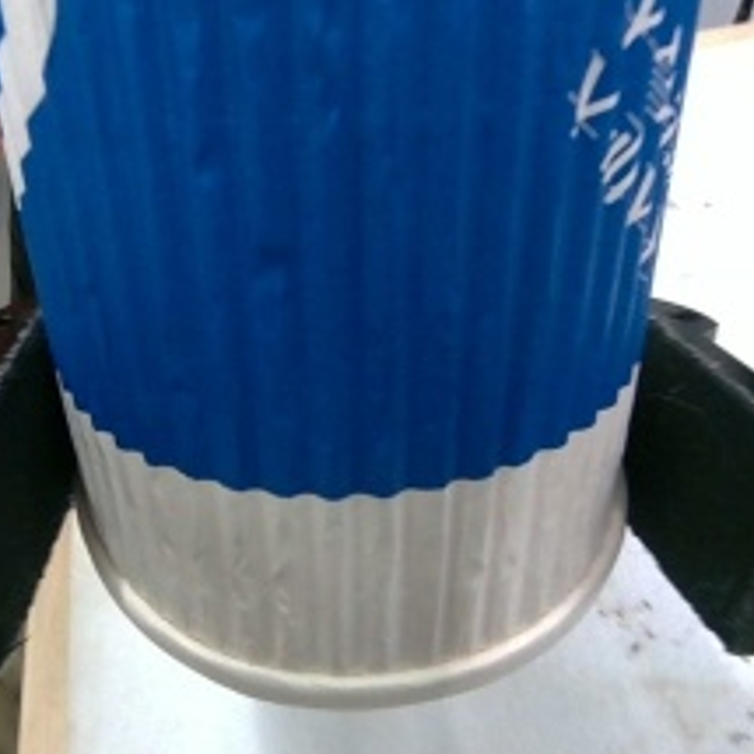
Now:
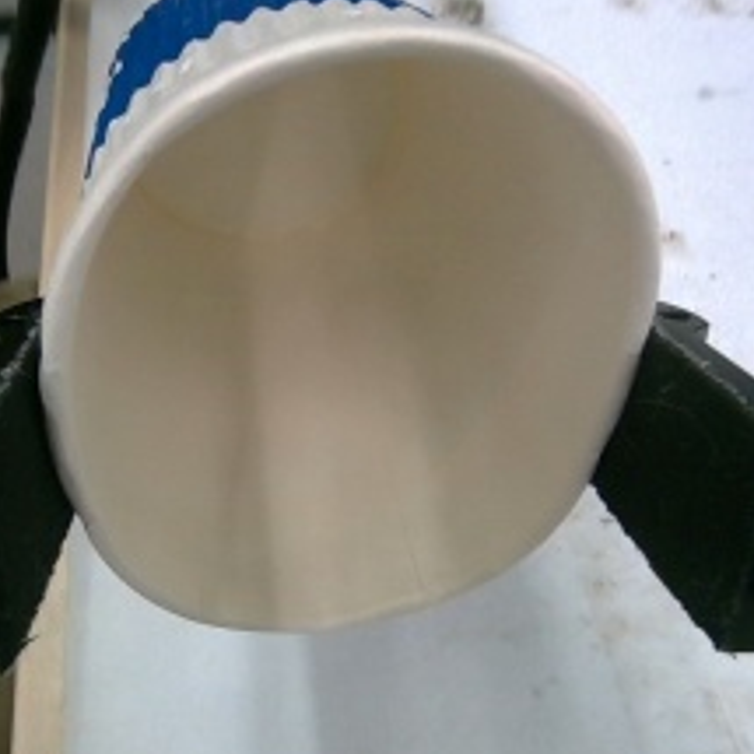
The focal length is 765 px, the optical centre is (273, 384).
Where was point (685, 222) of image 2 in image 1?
hidden
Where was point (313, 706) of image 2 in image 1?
out of view
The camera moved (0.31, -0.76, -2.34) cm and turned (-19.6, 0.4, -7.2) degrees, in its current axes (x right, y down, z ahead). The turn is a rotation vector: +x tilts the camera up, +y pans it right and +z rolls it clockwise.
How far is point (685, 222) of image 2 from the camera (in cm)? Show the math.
Match in image 1: hidden, so can't triangulate
Depth by eye ~ 27.3 cm
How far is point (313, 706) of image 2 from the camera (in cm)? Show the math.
Match in image 1: out of view, so can't triangulate
Depth by eye ~ 19.2 cm
